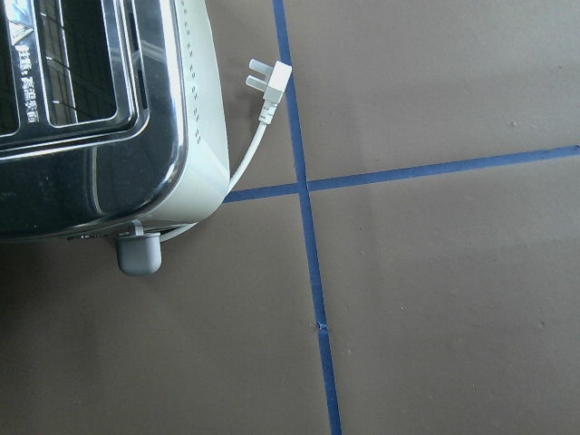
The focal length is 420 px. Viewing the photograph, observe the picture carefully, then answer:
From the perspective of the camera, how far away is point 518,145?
39.8cm

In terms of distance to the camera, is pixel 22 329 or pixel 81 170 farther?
pixel 22 329

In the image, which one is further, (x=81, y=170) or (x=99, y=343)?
(x=99, y=343)

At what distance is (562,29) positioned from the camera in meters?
0.400

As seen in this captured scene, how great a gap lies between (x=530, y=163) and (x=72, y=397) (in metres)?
0.485

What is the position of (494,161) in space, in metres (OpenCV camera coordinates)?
(0.193, -0.054, 0.398)

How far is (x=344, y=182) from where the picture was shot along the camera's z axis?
0.399 metres

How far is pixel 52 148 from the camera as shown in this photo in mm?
220

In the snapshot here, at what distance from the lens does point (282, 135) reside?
1.314ft

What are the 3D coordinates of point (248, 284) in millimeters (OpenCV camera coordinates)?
(-39, 61, 397)

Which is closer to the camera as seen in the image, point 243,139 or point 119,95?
point 119,95

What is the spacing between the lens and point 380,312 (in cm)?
39.6

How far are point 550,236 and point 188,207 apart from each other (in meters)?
0.334

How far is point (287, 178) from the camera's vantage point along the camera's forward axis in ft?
1.312

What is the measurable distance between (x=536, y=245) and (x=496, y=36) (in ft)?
0.663

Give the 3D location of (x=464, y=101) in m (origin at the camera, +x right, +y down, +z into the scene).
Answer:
(0.166, -0.112, 0.399)

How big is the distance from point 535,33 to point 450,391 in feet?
1.143

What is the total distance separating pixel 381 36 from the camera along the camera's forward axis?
1.317ft

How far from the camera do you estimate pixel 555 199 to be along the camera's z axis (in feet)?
1.300

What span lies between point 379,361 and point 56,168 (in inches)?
12.36

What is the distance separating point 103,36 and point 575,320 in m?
0.449
